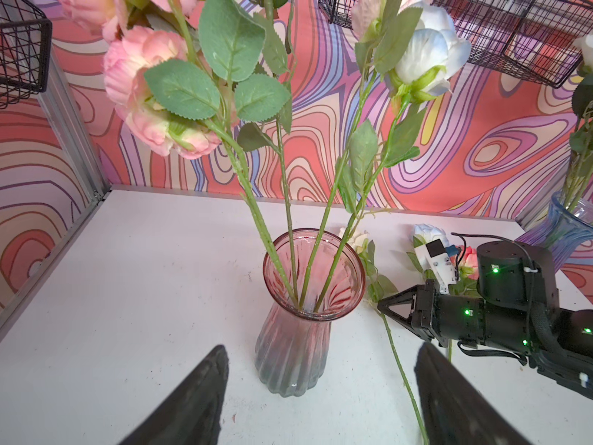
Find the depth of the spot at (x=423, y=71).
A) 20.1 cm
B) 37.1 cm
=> A
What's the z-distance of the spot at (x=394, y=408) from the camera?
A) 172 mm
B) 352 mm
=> B
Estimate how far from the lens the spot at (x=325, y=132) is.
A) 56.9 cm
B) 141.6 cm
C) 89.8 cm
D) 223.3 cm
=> A
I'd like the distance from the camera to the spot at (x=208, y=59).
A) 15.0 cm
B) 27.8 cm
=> A
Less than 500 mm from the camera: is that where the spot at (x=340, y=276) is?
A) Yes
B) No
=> A
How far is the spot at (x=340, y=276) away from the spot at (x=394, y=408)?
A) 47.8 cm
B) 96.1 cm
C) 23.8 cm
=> C
